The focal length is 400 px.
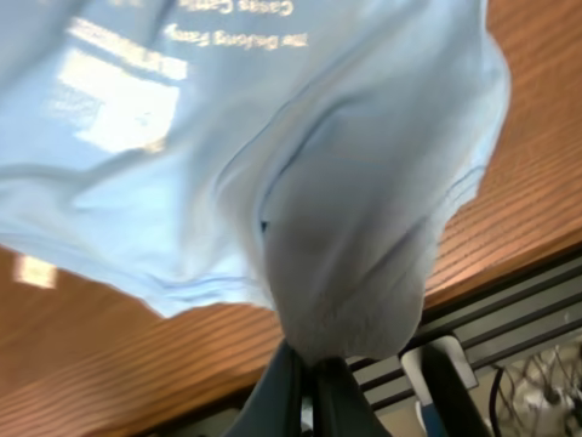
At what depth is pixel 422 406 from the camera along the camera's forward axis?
0.962 ft

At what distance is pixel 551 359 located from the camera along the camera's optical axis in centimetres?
28.8

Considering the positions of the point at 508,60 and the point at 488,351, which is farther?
the point at 488,351

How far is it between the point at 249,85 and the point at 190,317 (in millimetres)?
185

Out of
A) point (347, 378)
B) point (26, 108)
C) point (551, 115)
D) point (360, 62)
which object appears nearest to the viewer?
point (347, 378)

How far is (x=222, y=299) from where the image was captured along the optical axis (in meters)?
0.311

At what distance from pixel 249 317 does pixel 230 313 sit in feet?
0.048

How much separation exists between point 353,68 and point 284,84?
4.5 centimetres

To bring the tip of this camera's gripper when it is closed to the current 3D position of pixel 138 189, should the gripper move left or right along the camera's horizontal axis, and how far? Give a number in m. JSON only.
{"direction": "left", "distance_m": 0.113}

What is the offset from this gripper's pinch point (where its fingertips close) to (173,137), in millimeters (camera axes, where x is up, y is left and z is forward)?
(90, 85, 185)

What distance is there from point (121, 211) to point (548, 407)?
361 mm

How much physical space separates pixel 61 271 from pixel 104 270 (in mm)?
39

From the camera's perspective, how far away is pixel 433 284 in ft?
0.983

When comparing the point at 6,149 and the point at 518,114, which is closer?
the point at 518,114

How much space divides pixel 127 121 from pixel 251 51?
0.334ft

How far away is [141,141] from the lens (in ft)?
0.933

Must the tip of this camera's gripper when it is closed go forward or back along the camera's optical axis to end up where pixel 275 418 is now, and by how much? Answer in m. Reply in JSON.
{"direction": "back", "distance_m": 0.036}

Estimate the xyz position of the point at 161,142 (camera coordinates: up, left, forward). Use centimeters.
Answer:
(5.3, 9.1, 28.2)

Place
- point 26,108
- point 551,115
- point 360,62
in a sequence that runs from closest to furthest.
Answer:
point 360,62 < point 551,115 < point 26,108

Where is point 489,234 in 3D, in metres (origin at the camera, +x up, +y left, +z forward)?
(-0.012, -0.148, 0.287)

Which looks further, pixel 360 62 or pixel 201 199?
pixel 201 199

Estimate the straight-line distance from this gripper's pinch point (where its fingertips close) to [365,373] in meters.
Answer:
0.231

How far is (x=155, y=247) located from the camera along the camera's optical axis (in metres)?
0.298

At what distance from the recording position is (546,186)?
0.275 m

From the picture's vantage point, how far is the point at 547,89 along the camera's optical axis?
260mm

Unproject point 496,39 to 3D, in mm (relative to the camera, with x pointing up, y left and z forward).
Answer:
(120, -137, 255)

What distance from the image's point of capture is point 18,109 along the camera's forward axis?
0.290m
